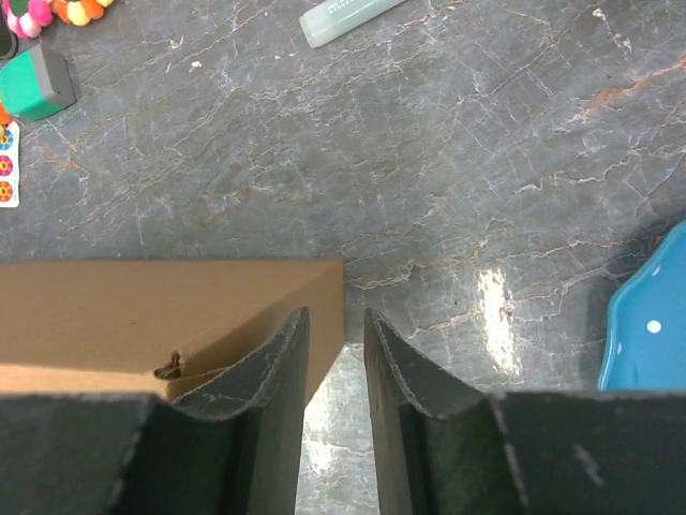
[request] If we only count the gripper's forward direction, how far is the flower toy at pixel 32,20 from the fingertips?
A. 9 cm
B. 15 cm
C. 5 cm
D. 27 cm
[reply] D.
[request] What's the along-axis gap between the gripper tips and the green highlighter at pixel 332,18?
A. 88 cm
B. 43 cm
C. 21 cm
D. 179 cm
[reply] C.
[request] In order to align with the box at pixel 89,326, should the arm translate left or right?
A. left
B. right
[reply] A.
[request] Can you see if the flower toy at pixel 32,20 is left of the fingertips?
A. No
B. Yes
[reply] B.
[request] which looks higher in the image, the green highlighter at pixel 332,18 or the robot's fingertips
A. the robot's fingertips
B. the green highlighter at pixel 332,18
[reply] B.
